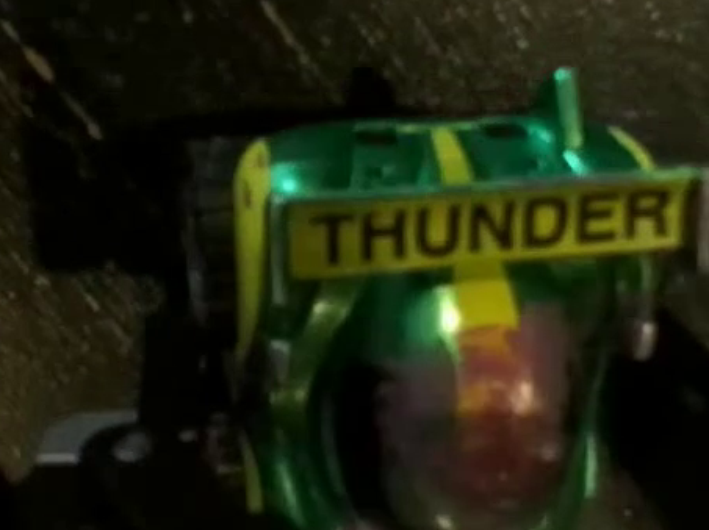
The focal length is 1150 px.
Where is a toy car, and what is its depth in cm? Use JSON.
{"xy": [435, 258], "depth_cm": 13.1}
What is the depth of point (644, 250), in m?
0.132
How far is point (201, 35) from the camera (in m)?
0.168
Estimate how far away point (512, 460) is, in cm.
13.7
